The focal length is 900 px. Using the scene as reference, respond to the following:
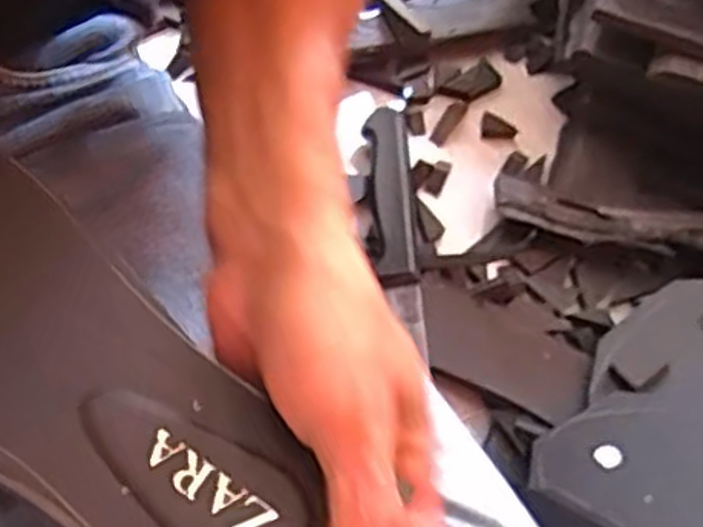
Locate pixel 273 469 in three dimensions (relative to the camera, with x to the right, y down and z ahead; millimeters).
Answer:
(-26, 65, 283)

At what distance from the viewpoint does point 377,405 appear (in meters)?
0.276

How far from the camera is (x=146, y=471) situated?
10.75 inches

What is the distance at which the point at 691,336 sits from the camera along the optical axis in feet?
1.675

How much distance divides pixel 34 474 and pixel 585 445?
0.298 meters

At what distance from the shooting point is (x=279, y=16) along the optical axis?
32.5cm

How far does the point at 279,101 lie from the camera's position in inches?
12.34

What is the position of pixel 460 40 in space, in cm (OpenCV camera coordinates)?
(6.3, -14.8, 64.2)

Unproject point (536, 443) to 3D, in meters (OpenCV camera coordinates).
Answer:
(0.085, 0.091, 0.489)

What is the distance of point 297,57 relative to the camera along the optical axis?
0.320 metres

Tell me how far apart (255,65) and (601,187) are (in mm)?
345

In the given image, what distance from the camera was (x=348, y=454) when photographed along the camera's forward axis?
0.270 meters

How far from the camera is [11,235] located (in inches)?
11.37

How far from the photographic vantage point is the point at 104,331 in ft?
0.937

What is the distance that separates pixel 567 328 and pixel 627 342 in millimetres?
35
